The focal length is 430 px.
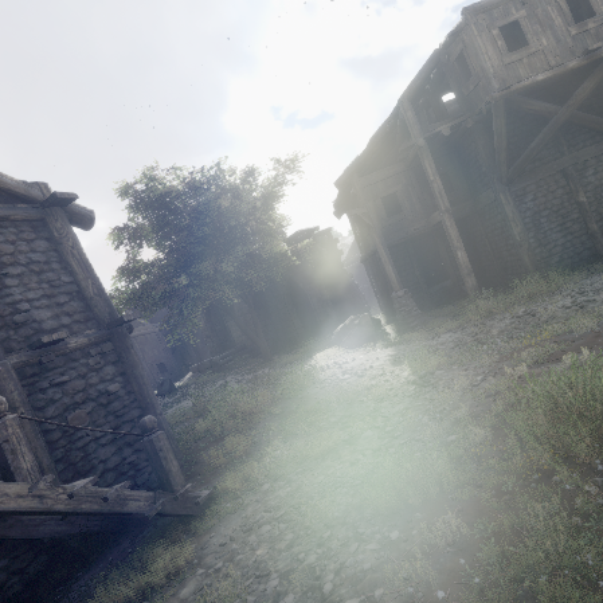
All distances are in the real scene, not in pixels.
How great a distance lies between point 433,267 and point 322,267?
658 cm

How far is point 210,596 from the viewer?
4.77m

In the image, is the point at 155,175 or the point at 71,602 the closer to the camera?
the point at 71,602

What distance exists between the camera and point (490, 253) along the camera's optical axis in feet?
59.6

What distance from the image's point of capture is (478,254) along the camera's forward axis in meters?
19.9

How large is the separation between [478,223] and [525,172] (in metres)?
3.30

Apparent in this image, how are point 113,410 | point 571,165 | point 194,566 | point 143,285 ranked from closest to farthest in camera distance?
point 194,566, point 113,410, point 571,165, point 143,285

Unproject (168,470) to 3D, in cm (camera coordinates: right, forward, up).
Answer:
(-213, 726, -277)

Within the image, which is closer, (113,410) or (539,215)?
(113,410)

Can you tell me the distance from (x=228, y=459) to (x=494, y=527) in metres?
6.58

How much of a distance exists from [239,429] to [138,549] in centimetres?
406

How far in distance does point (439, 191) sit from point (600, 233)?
620 centimetres

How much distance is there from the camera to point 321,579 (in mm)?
4366

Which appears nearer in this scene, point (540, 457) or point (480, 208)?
point (540, 457)

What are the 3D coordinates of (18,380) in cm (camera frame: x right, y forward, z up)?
(-489, 799, -138)

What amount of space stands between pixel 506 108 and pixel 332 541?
629 inches

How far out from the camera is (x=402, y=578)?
11.8 ft

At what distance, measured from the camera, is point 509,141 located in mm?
15498

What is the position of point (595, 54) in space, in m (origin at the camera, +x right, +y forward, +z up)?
(9.50, 13.02, 7.96)

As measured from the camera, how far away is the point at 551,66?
13169 millimetres

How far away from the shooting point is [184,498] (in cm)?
730

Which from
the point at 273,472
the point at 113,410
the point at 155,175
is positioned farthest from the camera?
the point at 155,175

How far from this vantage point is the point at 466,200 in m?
18.1
